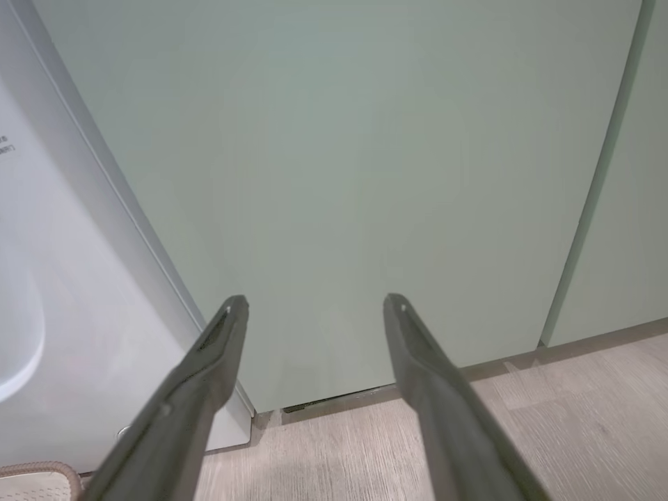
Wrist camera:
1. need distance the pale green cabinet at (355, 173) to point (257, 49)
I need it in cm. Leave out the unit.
11.8
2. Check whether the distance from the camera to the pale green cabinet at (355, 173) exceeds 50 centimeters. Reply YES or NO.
NO.
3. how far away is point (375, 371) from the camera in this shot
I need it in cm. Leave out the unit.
46.7
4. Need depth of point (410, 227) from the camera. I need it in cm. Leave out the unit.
34.4
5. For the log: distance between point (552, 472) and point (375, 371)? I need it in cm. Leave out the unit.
27.3
